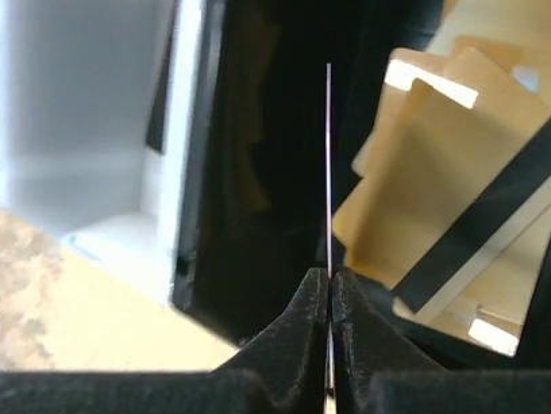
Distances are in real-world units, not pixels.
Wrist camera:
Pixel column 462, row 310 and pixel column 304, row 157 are 0.08 meters apart.
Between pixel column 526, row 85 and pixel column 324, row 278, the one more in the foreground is pixel column 324, row 278.
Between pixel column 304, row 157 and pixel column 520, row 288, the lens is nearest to pixel column 520, row 288.
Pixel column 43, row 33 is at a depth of 0.24 meters.
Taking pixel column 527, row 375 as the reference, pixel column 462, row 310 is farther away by 0.15 meters.
